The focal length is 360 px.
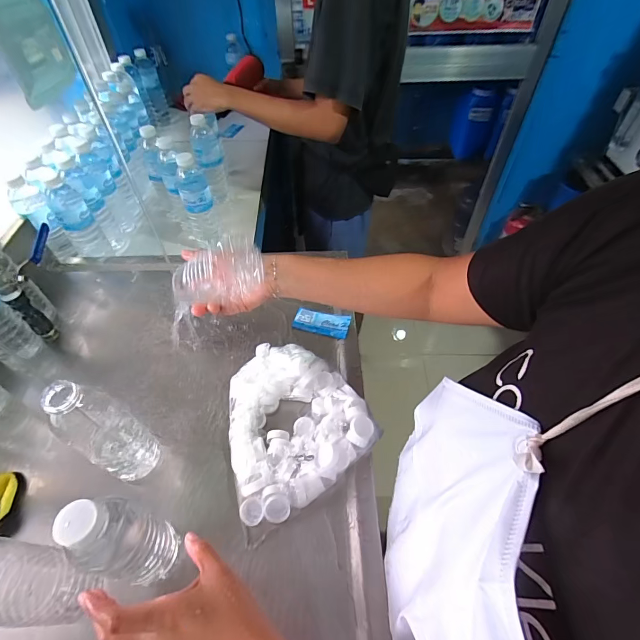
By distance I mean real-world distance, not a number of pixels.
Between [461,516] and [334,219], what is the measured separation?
34.92 inches

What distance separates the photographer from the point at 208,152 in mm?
846

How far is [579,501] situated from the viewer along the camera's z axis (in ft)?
0.616

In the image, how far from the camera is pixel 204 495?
48.6 cm

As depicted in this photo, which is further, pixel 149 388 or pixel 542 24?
pixel 542 24

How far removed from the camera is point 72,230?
2.304 ft

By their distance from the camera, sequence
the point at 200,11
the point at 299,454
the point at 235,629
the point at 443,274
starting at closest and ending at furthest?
the point at 235,629, the point at 443,274, the point at 299,454, the point at 200,11

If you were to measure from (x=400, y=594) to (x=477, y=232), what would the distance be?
5.933ft

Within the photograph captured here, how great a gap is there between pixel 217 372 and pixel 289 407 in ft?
0.436

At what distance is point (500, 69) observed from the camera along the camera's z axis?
4.126ft

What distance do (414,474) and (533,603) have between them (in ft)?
0.551

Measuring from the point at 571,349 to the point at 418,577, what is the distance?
8.78 inches

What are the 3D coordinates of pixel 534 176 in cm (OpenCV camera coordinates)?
(93.4, -62.5, 157.6)

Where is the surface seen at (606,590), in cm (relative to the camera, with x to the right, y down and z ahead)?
(13.3, 12.5, 16.6)

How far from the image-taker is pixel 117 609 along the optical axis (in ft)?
0.961

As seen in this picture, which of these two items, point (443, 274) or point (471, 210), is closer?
point (443, 274)

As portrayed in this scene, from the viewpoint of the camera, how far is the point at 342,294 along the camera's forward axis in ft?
1.562

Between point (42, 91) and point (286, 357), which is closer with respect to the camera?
point (286, 357)

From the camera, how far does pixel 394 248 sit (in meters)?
2.360

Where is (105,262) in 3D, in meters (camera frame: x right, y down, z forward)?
(-0.440, -0.117, 0.749)

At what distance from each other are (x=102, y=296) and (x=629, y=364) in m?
0.945

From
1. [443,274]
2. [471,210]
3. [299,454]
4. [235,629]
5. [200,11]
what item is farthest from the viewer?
[471,210]

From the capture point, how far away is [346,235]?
1.067 m
